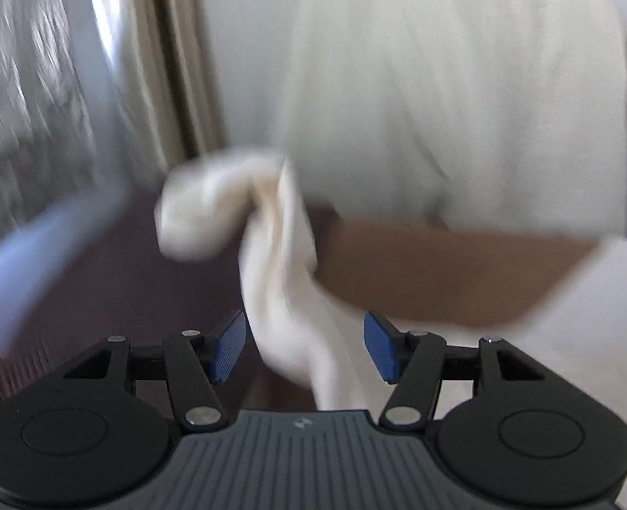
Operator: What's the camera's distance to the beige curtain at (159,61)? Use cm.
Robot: 74.6 cm
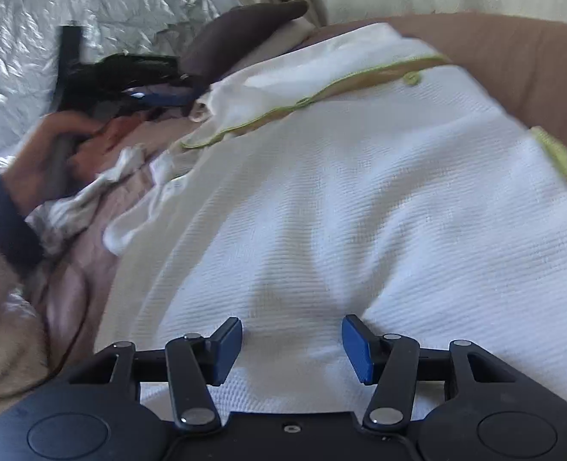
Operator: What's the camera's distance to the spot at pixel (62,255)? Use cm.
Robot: 39.6 cm
